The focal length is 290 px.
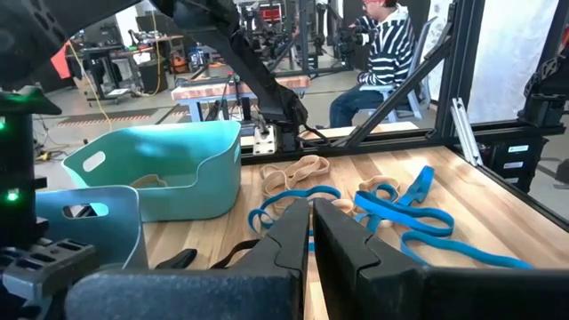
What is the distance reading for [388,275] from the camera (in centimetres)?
4.9

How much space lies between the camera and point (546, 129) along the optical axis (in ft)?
2.150

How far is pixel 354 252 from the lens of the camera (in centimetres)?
6.6

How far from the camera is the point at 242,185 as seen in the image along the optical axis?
57.7 cm

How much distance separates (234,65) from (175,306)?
482 millimetres

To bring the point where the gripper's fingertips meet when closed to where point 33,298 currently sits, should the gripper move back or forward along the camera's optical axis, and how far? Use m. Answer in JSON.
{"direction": "forward", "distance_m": 0.086}

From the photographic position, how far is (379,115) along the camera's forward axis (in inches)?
24.79

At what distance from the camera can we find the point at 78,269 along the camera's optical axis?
0.730ft

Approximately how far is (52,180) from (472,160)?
10.958 ft

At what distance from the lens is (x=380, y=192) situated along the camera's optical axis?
19.80 inches

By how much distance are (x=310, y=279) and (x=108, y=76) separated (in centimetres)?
567.2

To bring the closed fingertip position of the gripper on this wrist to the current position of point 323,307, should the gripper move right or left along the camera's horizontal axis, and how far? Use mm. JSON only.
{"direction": "right", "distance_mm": 31}

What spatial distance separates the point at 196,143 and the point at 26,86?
13.91 inches

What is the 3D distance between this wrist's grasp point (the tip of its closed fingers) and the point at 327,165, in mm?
488

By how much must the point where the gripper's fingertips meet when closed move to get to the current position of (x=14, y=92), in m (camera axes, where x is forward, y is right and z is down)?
(0.123, -0.231, -0.076)

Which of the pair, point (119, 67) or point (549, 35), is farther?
point (119, 67)

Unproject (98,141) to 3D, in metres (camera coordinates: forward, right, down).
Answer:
(0.534, -0.351, -0.039)

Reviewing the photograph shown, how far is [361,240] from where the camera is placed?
0.071 meters

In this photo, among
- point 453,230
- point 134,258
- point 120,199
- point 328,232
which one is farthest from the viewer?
point 453,230

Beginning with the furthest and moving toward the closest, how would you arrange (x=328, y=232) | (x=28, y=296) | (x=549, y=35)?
(x=549, y=35)
(x=28, y=296)
(x=328, y=232)

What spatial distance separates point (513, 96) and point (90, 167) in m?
2.600

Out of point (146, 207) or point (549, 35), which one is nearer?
point (146, 207)

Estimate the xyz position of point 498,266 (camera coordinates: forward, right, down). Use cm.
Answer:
(34.7, 25.8, 12.6)

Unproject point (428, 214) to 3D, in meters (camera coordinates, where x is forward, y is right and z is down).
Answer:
(0.431, 0.214, 0.078)

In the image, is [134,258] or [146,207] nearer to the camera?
[134,258]

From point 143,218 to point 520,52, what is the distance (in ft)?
8.455

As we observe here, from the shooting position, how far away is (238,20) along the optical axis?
417 millimetres
